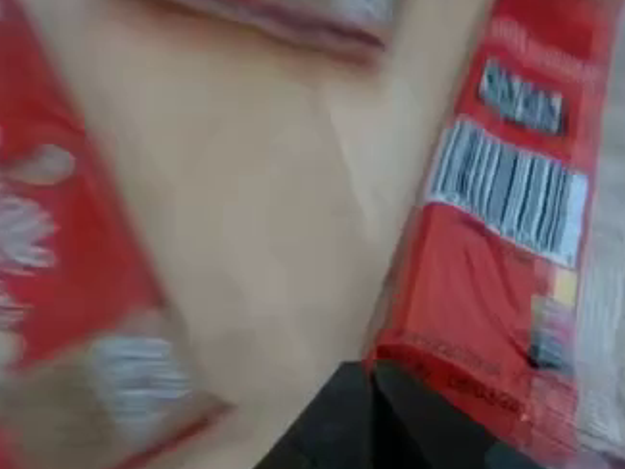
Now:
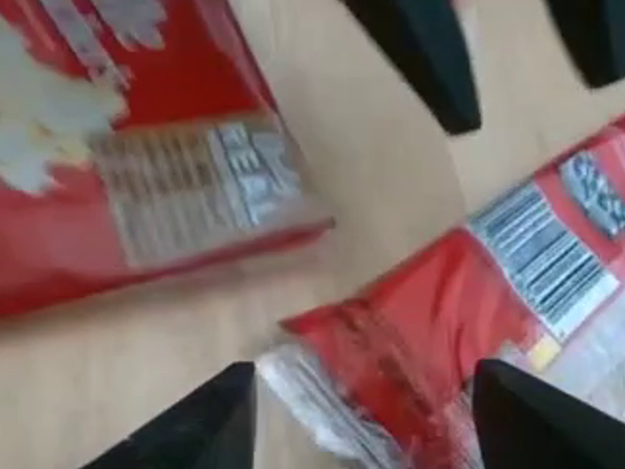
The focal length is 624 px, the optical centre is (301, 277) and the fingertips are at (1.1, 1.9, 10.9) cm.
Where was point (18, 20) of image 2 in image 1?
out of view
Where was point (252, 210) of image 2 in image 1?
[139, 422]
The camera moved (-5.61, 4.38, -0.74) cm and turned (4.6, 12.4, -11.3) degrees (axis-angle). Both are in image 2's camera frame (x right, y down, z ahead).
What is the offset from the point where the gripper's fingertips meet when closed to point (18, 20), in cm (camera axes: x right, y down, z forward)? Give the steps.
Same point in image 1: out of view, so can't triangulate
Estimated depth ~ 12.6 cm
Right of the camera = (x - centre x) * depth / focal length = (18 - 301) * 12.6 / 624 = -5.7 cm
Down from the camera = (y - centre y) * depth / focal length = (20 - 277) * 12.6 / 624 = -5.2 cm
Offset = (right, down, depth) - fingertips = (-5.7, -5.2, 12.6) - (1.1, 1.9, 10.9) = (-6.8, -7.1, 1.7) cm
Between the fingers? no
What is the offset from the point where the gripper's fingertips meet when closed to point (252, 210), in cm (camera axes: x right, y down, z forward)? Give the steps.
Same point in image 1: (139, 422)
Lens distortion: small
Without the rotation = (139, 422) rotated by (-4.6, -12.4, 11.3) degrees = (-56, 439)
Parallax in x = -56 - 252 = -308 px
Pixels from centre = -56 - 301 = -357 px
Depth = (focal length * move right - pixels from centre * move ahead) / parallax = (624 * (-5.61) - (-357) * (-0.74)) / (-308) = (-3500.64 - 264.18) / (-308) = -3764.82 / (-308) = 12.2 cm
Right of the camera = (x - centre x) * depth / focal length = (252 - 301) * 12.2 / 624 = -1.0 cm
Down from the camera = (y - centre y) * depth / focal length = (210 - 277) * 12.2 / 624 = -1.3 cm
Offset = (right, down, depth) - fingertips = (-1.0, -1.3, 12.2) - (1.1, 1.9, 10.9) = (-2.1, -3.2, 1.3) cm
Between the fingers? no
